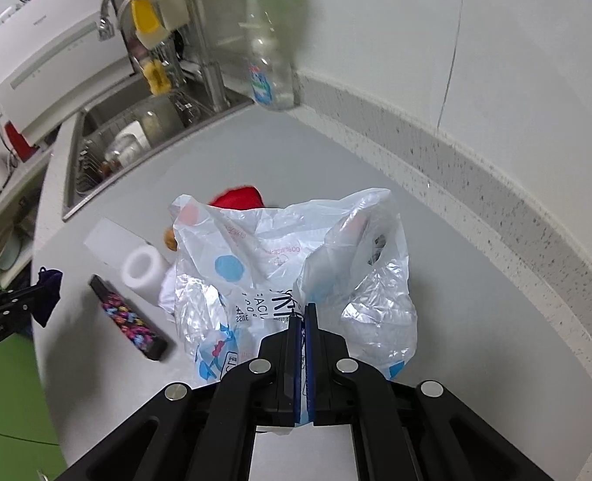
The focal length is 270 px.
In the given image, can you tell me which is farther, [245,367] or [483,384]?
[483,384]

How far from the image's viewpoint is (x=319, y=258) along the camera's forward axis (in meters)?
0.12

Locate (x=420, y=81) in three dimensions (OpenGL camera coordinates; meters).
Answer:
(0.130, 0.170, -0.226)

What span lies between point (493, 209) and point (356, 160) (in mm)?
174

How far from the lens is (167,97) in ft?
1.34

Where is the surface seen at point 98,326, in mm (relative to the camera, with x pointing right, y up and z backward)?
(-214, -90, -221)

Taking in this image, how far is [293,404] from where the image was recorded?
0.07 m

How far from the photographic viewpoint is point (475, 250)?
23.0 centimetres

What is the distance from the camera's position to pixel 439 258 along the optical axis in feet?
0.76

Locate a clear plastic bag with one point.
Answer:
(290, 265)

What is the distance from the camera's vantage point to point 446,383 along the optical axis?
0.547 feet

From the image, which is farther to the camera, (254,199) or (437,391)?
(254,199)

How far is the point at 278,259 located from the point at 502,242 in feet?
0.84

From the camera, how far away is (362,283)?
133 millimetres

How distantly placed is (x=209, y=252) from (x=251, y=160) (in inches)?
9.33

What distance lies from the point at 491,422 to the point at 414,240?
0.19 m

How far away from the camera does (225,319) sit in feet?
0.40
